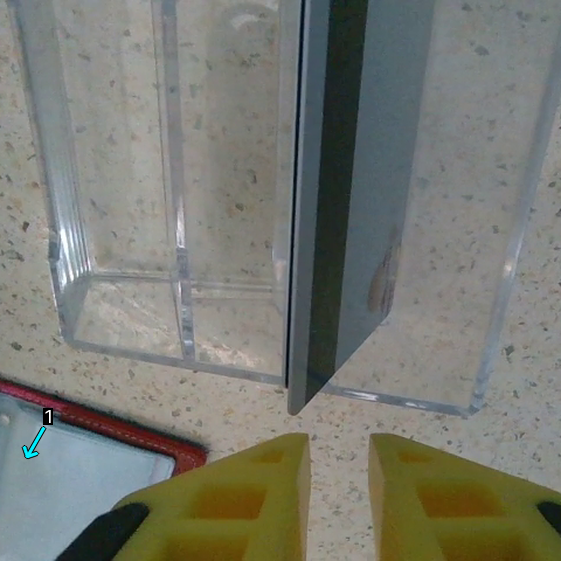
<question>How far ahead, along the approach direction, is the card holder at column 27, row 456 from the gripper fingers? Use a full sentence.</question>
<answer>The approach depth from the fingertips to the card holder at column 27, row 456 is about 6.1 centimeters.</answer>
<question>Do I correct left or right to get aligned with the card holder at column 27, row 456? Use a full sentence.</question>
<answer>The card holder at column 27, row 456 is positioned to the gripper's left.</answer>
